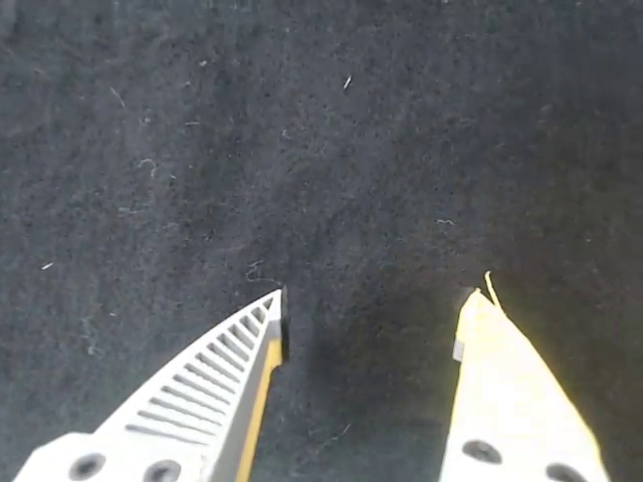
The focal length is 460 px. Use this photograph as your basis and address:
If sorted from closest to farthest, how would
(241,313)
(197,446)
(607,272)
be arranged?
(197,446) → (241,313) → (607,272)

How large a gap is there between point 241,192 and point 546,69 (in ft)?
0.331

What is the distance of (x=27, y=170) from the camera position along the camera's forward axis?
14.8 cm

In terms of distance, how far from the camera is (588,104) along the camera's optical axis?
5.48 inches

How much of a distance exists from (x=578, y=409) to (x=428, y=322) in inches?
1.93

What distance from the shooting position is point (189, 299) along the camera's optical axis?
0.460 feet

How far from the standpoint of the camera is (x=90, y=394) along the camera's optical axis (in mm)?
141

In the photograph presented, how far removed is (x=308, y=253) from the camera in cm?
14.0

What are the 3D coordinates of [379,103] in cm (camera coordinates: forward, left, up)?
(14.3, -2.1, 4.1)

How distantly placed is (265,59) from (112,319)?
0.310 ft

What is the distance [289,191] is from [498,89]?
0.071 meters

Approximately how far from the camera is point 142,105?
0.146 m

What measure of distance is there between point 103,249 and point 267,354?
0.069 meters

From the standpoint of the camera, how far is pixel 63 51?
0.150 m

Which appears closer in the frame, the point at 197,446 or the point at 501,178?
the point at 197,446

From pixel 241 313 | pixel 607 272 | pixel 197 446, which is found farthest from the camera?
pixel 607 272

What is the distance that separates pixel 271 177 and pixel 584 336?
104 millimetres

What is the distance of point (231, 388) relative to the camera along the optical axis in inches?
3.60

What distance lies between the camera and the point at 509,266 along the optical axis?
5.38 inches

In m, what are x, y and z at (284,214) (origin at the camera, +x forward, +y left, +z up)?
(0.141, 0.008, 0.006)

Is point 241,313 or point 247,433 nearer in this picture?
point 247,433

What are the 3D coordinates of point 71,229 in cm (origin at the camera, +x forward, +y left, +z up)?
(14.5, 7.6, 0.2)

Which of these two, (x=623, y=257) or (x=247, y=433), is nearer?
(x=247, y=433)
